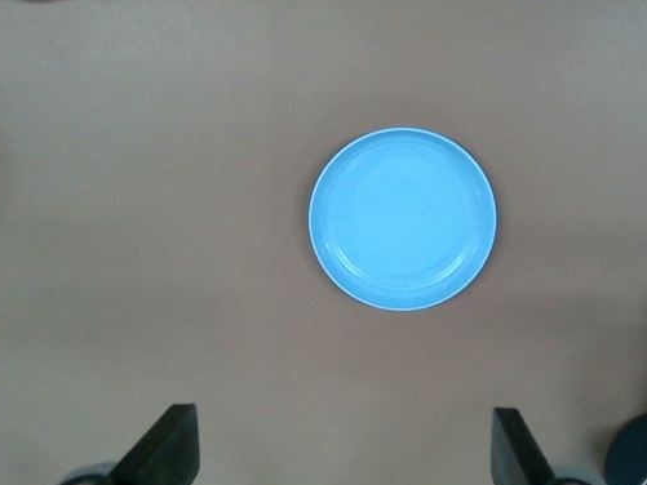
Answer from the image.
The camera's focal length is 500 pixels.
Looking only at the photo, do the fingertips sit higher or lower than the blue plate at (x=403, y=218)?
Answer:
lower
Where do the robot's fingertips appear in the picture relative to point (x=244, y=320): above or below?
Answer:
below
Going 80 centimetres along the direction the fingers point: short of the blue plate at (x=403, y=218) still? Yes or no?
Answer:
no
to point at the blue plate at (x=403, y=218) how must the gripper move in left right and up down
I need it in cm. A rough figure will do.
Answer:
4 centimetres right and 4 centimetres up
